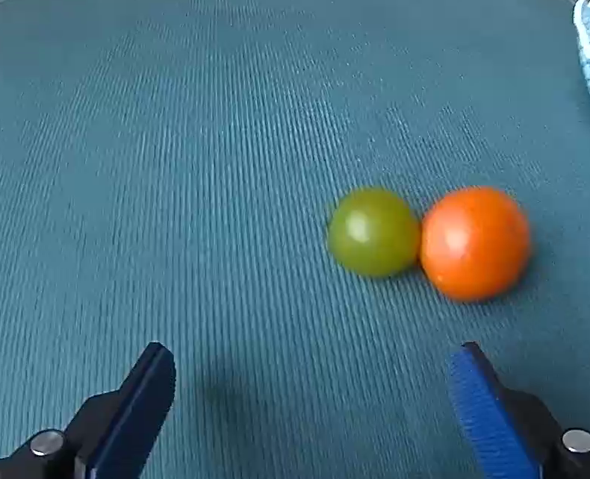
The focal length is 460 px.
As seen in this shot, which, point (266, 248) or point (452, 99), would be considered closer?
point (266, 248)

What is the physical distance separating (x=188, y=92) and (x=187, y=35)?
6.3cm

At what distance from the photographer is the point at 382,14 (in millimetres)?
285

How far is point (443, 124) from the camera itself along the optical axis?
0.703ft

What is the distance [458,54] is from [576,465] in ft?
0.849

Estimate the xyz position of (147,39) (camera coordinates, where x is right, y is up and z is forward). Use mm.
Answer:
(-89, 119, 247)

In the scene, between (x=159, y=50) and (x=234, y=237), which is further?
(x=159, y=50)

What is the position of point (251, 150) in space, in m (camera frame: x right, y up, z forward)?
(-0.019, 0.038, 0.192)

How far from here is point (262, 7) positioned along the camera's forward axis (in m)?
0.279

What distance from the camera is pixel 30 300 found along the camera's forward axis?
14.1cm

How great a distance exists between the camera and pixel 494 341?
0.476 ft

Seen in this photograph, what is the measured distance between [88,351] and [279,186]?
95 millimetres

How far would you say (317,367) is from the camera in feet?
0.449

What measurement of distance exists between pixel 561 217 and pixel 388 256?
0.326 ft

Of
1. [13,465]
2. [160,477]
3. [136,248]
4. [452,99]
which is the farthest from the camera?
[452,99]

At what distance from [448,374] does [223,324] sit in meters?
0.073

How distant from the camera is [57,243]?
0.512 feet

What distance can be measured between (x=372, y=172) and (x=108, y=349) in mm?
123

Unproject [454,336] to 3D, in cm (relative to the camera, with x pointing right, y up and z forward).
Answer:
(5.3, -3.2, 14.6)

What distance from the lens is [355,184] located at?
0.604ft

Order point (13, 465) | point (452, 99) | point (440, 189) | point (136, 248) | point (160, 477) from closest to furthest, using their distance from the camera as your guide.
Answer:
point (13, 465) < point (160, 477) < point (136, 248) < point (440, 189) < point (452, 99)

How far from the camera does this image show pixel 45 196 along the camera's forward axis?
0.169 metres

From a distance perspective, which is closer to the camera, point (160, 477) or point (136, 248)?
point (160, 477)
